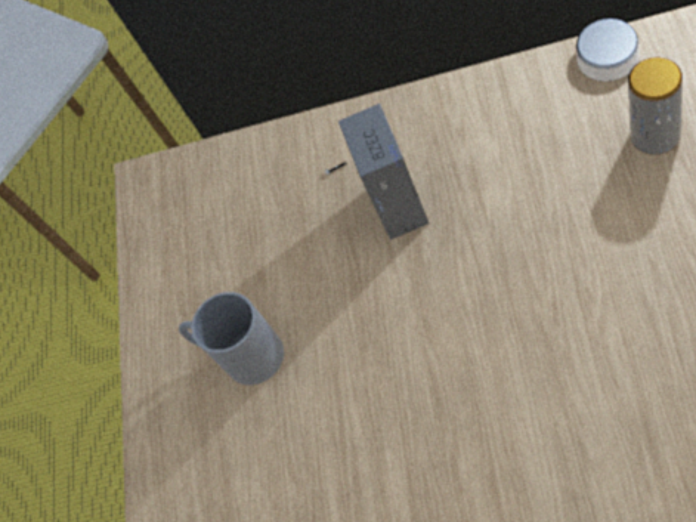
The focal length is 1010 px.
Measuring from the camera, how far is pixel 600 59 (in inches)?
53.23

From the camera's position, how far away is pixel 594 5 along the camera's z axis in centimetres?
187.3

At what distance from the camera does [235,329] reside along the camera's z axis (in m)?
1.322

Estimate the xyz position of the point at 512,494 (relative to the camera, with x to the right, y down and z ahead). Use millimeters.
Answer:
(188, 268, 1138)

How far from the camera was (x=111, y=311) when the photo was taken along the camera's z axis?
8.295 feet

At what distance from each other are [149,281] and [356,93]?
29.24 inches

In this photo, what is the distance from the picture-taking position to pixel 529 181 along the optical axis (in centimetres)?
133.3

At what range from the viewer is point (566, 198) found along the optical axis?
51.36 inches

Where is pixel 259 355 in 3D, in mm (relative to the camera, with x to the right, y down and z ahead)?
(-109, 117, 1251)

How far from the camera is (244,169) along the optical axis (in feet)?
4.832

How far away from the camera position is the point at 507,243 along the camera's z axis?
129.7 centimetres

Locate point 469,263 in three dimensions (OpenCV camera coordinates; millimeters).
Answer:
(156, 4, 1298)

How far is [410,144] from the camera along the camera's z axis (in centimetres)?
141.5
